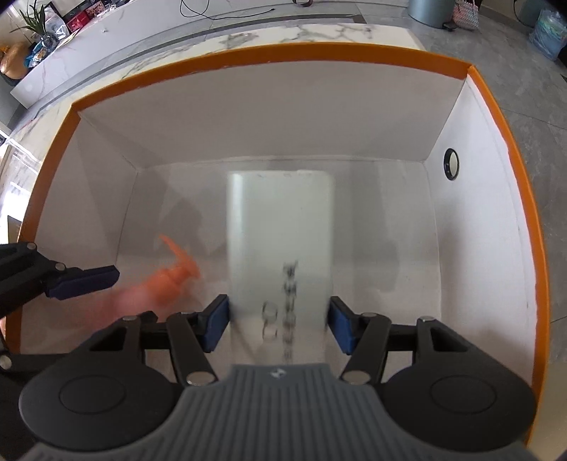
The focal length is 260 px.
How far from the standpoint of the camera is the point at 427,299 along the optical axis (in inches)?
7.24

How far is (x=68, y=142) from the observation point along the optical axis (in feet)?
0.493

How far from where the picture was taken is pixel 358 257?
20.3 centimetres

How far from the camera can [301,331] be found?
11.8 centimetres

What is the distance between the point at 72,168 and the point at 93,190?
3.1 centimetres

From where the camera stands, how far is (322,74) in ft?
0.446

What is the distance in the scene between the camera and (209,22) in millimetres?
1061

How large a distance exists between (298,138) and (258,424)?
195mm

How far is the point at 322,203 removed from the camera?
0.369 feet

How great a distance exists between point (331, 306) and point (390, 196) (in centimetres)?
13.4

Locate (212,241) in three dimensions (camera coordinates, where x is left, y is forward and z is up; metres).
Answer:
(0.056, 0.217, -0.001)

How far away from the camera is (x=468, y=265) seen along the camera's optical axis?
0.142 meters

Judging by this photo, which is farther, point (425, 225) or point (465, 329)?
point (425, 225)

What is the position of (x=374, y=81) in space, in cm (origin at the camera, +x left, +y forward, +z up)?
(-5.8, 13.5, 9.7)

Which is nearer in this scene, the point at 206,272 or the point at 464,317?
the point at 464,317

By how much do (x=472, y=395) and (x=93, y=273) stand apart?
0.645ft

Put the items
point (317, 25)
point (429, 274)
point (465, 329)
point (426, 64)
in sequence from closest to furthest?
point (426, 64)
point (465, 329)
point (429, 274)
point (317, 25)

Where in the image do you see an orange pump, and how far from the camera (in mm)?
(170,277), 184 mm
